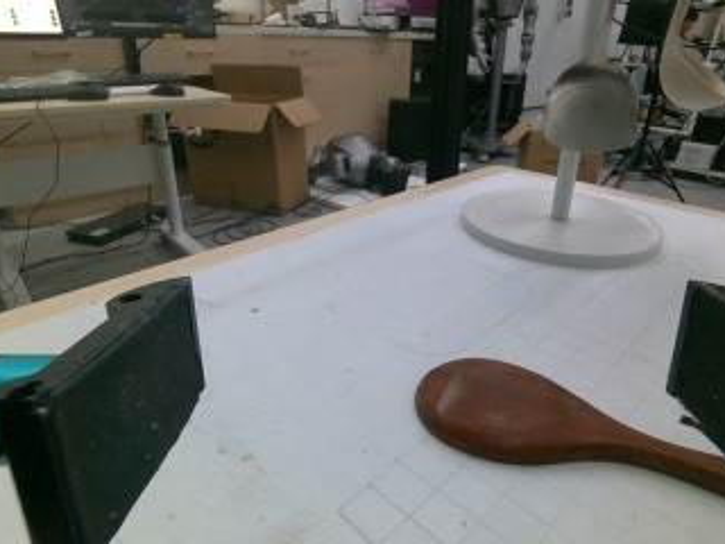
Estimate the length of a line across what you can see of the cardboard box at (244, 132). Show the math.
Real span ≈ 67.6 cm
Edge pixels: (242, 206), (247, 66)
Span in pixels = √((247 - 242)² + (206 - 66)²) = 140 px
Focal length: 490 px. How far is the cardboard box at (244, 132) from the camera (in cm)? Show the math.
Distance = focal length × real span / span in pixels = 490 × 67.6 / 140 = 236.6 cm
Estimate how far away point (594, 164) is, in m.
2.708
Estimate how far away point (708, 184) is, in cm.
317.4
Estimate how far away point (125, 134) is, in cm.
208.6
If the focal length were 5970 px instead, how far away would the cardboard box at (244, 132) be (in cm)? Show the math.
Distance = focal length × real span / span in pixels = 5970 × 67.6 / 140 = 2882.7 cm
